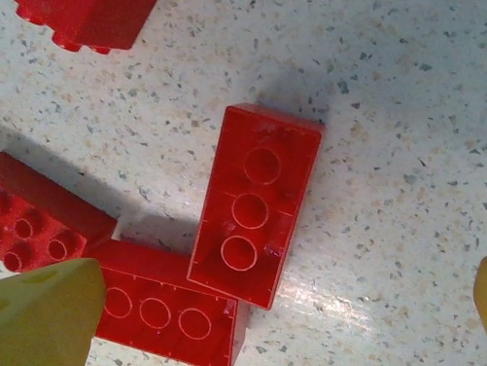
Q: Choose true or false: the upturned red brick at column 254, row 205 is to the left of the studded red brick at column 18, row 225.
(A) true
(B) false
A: (B)
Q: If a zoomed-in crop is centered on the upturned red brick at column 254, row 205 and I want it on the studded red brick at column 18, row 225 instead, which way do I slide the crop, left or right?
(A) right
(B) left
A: (B)
